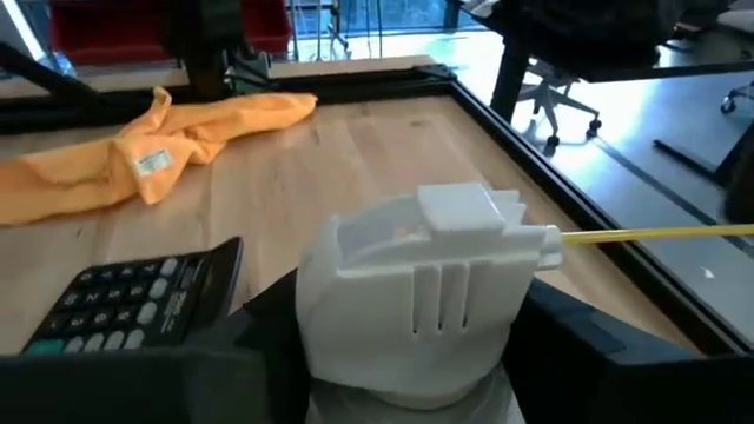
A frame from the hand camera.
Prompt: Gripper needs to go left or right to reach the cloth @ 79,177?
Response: The cloth @ 79,177? left.

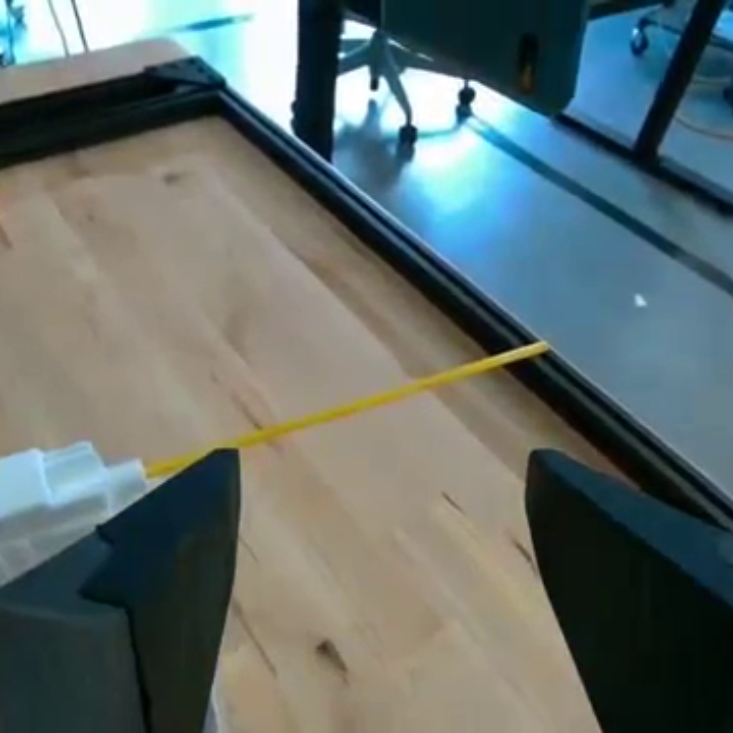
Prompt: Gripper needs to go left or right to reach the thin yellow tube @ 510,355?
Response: The thin yellow tube @ 510,355? right.

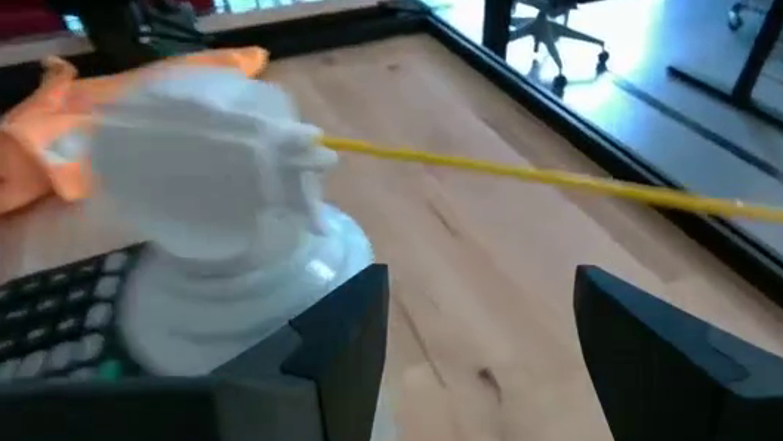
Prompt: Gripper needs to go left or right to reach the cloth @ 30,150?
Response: The cloth @ 30,150? left.

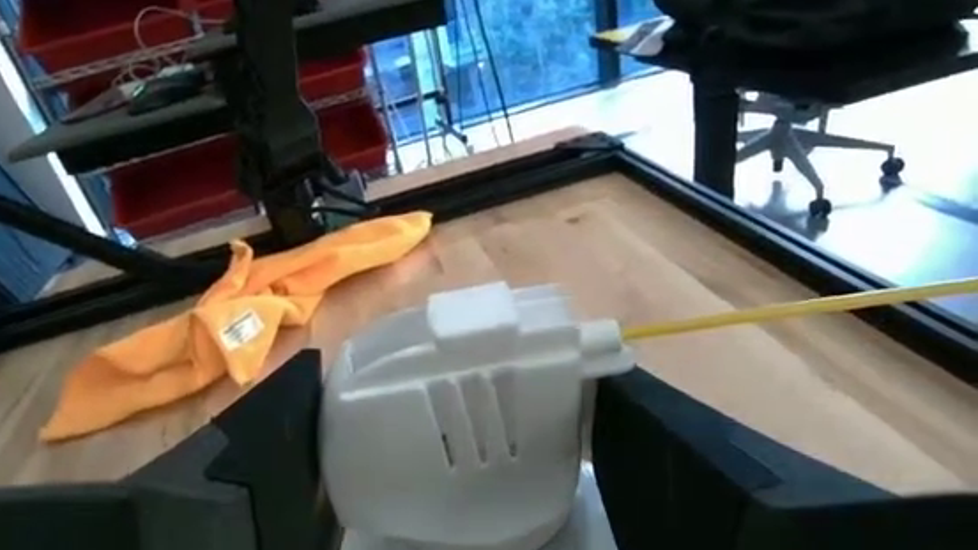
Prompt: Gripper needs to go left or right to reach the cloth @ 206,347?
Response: The cloth @ 206,347? left.

